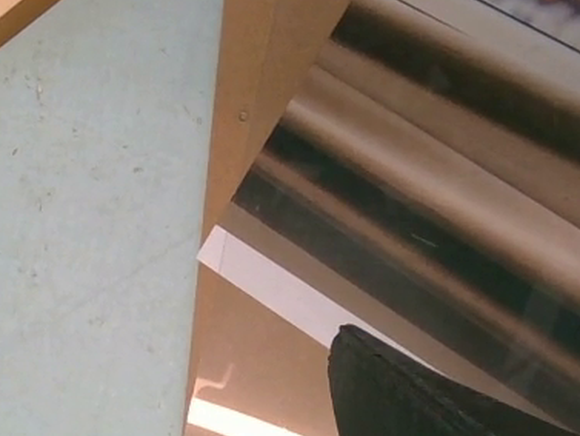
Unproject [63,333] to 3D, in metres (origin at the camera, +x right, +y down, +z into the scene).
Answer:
(-0.102, 0.052, 0.285)

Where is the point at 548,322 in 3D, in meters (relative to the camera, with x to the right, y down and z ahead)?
(0.087, 0.037, 0.249)

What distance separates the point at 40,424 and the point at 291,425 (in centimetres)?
12.0

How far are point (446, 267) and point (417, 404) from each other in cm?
15.4

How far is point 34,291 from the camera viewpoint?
0.937 ft

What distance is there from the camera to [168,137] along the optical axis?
26.8 centimetres

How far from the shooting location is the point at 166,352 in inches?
10.87

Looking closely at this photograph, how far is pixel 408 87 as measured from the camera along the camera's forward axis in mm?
250

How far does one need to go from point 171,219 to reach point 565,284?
144 mm

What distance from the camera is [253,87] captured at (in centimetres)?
25.9

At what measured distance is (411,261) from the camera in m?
0.254

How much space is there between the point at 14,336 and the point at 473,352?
0.196 m

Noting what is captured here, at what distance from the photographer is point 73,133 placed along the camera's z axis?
27.6 cm

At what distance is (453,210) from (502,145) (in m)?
0.027

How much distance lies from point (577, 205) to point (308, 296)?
0.095 meters

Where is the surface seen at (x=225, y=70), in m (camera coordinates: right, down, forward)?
(-0.026, -0.057, 0.260)

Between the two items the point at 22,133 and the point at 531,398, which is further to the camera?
the point at 22,133

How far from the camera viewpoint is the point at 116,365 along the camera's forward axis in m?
0.281

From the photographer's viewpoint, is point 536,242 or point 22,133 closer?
point 536,242

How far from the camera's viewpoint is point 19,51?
0.909 feet
